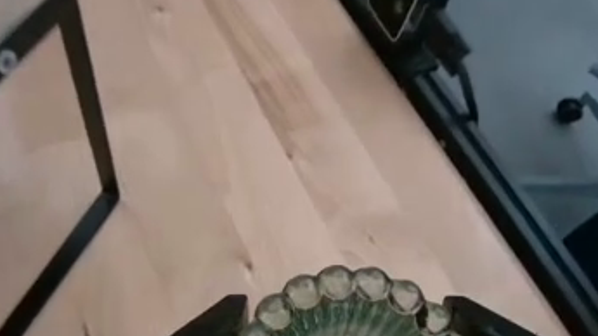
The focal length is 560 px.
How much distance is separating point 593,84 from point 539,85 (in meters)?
0.166

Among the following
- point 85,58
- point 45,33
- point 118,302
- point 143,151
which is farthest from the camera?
point 143,151

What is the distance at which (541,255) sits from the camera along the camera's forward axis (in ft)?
1.047

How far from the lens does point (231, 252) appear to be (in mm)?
298

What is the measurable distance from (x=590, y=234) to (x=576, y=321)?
0.706m

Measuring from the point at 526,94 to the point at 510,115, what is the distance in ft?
0.326

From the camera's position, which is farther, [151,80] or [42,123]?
[151,80]

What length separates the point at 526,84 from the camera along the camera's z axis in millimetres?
1564

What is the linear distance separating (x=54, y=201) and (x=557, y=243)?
286 millimetres

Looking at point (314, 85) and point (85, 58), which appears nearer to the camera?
point (85, 58)

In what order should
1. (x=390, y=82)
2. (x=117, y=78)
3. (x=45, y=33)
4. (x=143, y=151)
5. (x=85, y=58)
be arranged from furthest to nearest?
(x=390, y=82) → (x=117, y=78) → (x=143, y=151) → (x=85, y=58) → (x=45, y=33)

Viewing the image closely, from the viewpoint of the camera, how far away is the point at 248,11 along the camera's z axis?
15.94 inches

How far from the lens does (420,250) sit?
0.314 metres

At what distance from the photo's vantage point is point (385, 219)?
1.057 ft

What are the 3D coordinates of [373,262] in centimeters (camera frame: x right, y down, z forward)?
(4.1, 5.2, 30.6)

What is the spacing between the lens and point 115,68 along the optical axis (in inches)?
14.15

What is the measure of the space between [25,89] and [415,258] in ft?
0.829

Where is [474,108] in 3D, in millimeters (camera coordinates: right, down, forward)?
(112, -37, 367)

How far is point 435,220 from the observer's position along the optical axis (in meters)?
0.326

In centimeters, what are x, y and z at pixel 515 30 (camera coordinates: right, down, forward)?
(63.1, -39.7, 168.5)

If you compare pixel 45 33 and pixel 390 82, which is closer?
pixel 45 33

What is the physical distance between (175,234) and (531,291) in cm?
19.9

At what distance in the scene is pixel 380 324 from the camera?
0.090 m
